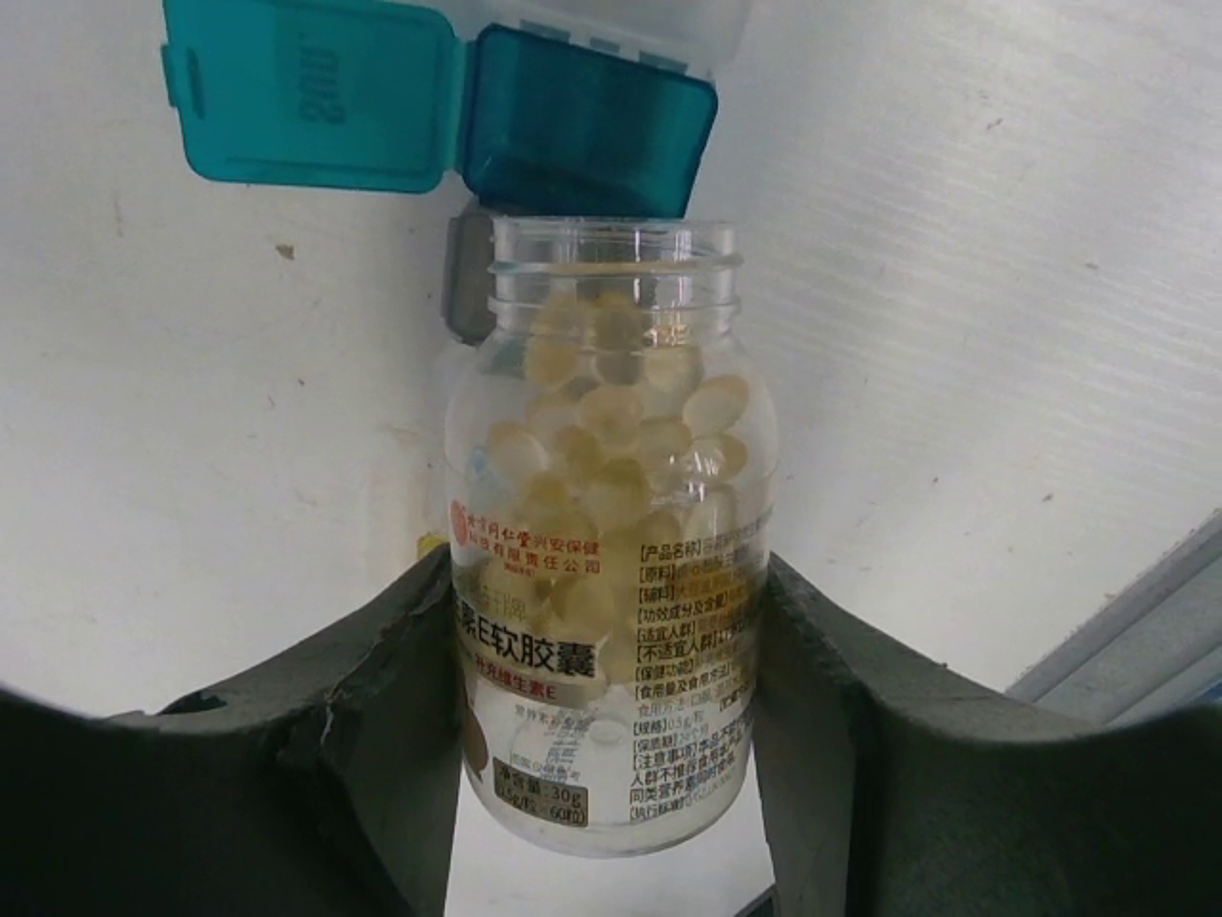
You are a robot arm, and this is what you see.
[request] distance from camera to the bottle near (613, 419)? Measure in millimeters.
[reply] Approx. 92 mm
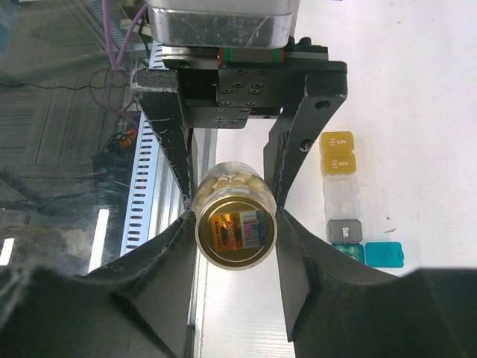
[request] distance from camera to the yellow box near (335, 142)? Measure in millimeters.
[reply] Approx. 380 mm
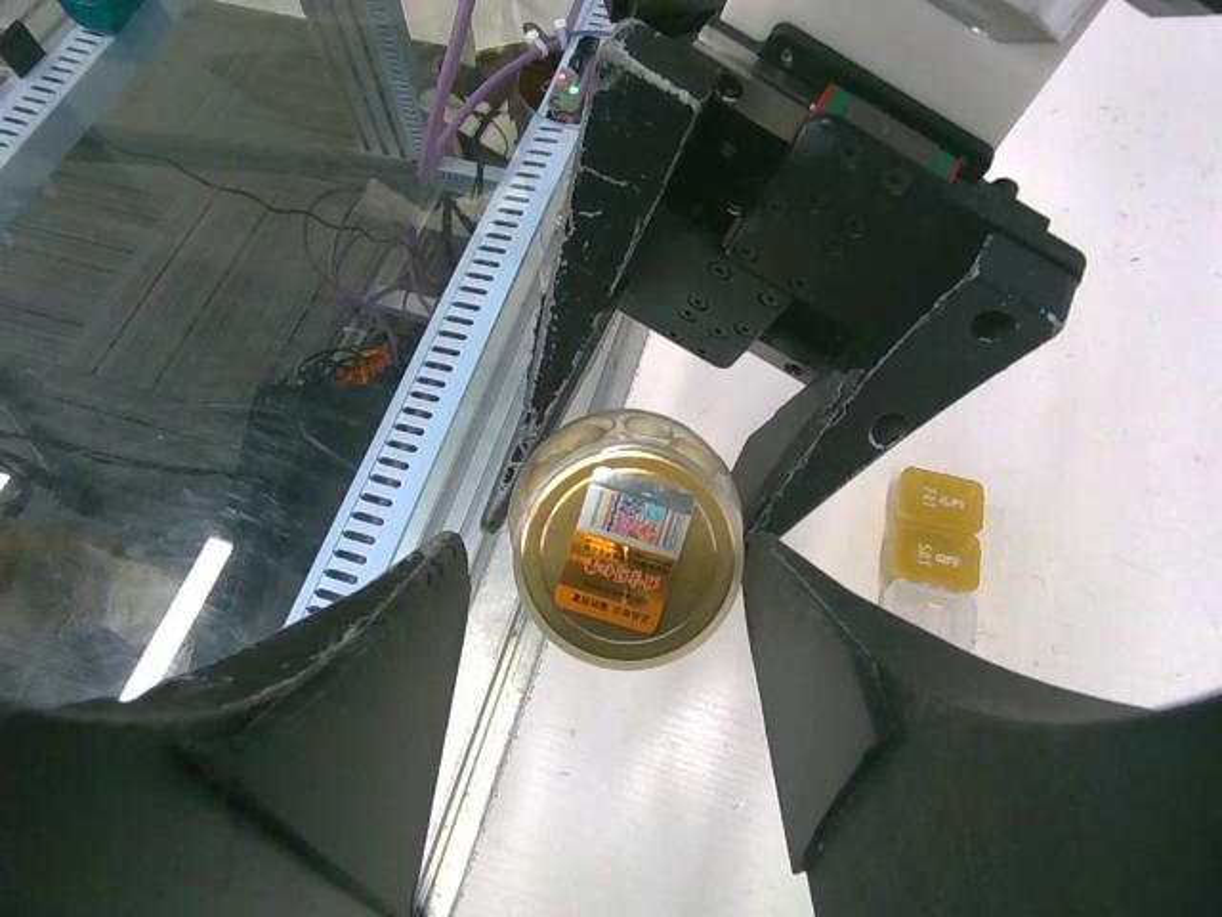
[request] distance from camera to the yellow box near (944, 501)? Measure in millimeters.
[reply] Approx. 361 mm
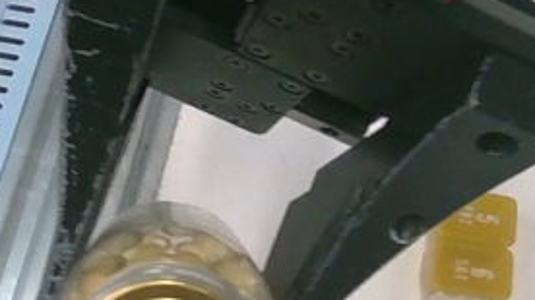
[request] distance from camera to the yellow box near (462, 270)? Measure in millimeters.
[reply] Approx. 382 mm
